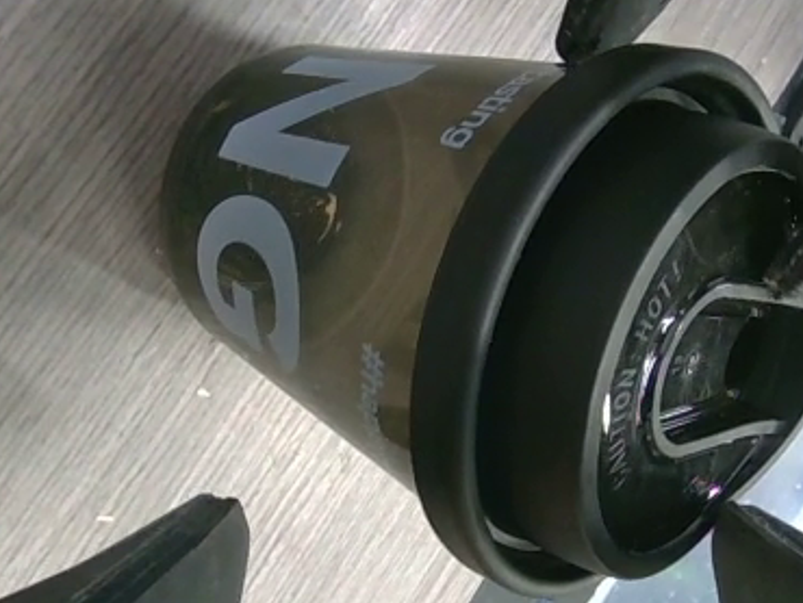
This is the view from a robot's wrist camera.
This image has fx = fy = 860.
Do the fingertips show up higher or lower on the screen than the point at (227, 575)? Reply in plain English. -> The fingertips are higher in the image.
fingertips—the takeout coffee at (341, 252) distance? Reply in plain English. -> The distance separating the takeout coffee at (341, 252) from the fingertips is 5.2 centimetres.
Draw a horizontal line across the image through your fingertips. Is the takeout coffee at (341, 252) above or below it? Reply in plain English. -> In the image, the takeout coffee at (341, 252) is above the fingertips.
